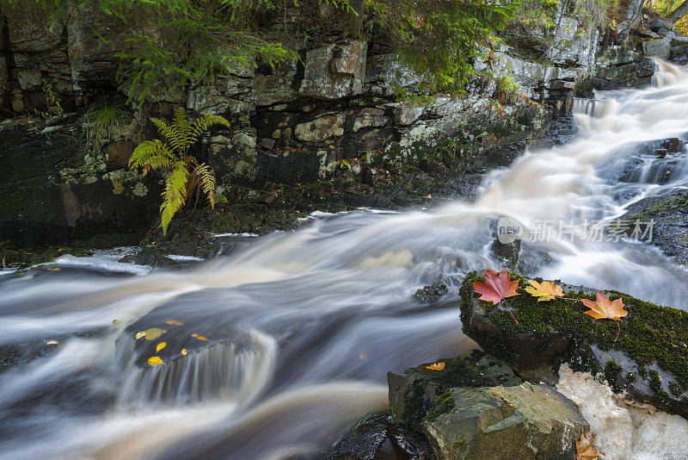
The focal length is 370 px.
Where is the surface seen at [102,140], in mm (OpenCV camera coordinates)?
(-3602, -1329, 5598)

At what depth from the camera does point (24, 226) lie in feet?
17.3

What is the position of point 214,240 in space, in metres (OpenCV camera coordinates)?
(-1.82, 0.15, 5.27)

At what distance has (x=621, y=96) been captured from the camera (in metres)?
9.49

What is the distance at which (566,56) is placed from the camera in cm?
887

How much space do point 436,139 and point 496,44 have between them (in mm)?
2799

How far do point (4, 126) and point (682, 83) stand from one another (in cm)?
1444

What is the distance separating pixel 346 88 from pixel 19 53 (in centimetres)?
478

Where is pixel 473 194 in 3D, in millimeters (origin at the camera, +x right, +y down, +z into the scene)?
(2338, -645, 6773)

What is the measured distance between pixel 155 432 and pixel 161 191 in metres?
4.22

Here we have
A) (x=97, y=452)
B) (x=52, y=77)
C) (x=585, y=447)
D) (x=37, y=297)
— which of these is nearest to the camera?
(x=585, y=447)

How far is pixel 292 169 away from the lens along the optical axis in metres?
6.29

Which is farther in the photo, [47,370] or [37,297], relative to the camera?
[37,297]

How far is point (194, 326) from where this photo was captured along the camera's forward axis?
10.5 feet

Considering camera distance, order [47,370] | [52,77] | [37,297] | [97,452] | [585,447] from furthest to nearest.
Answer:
[52,77] → [37,297] → [47,370] → [97,452] → [585,447]

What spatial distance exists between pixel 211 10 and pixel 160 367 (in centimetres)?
528

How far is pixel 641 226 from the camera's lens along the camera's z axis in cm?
467

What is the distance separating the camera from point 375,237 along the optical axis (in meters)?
5.34

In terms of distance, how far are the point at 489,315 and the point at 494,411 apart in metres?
0.65

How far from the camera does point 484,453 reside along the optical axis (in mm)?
1490

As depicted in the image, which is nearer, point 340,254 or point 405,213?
point 340,254

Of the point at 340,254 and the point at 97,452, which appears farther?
the point at 340,254

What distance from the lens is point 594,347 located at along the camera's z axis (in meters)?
1.89
